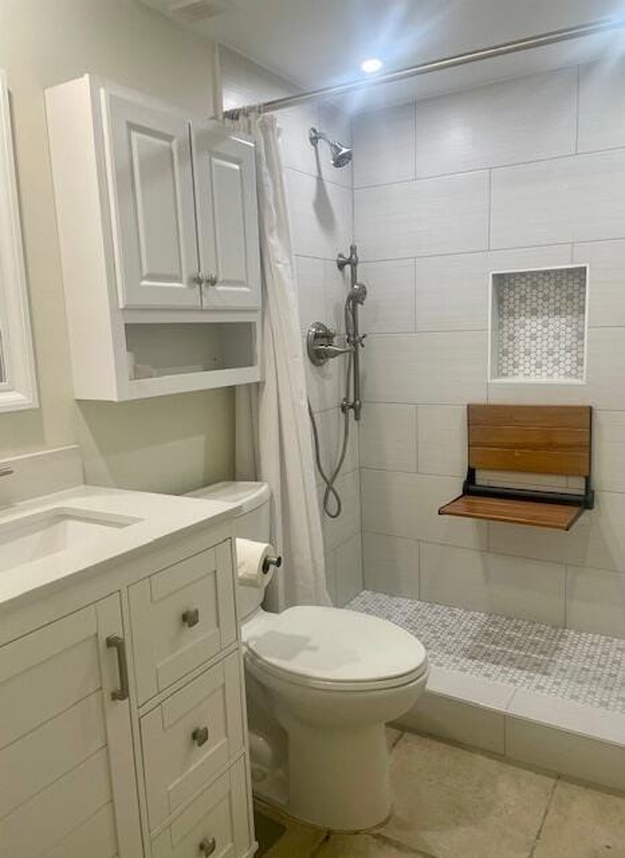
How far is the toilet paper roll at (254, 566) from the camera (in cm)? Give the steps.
Endpoints: (254, 540), (255, 587)
Actual size ~ 11.7 cm
Size in the image = sqrt((255 - 254)**2 + (587 - 540)**2) = 47 px
Focal length ~ 640 px
Distance from the camera = focal length * actual size / size in the image = 640 * 11.7 / 47 = 159.3 cm
